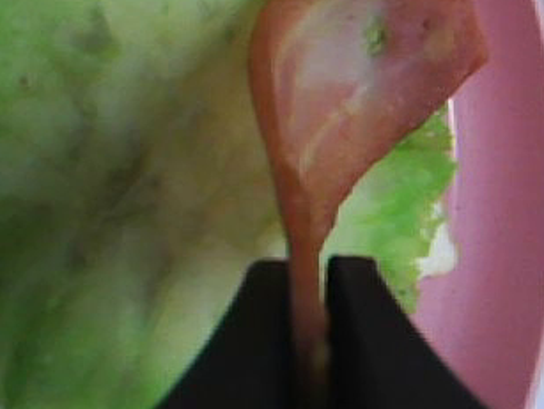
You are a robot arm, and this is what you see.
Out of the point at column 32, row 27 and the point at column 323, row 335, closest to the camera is the point at column 323, row 335.
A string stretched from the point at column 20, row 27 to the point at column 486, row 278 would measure 13.8 cm.
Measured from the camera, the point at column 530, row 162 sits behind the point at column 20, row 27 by 9.0 cm.
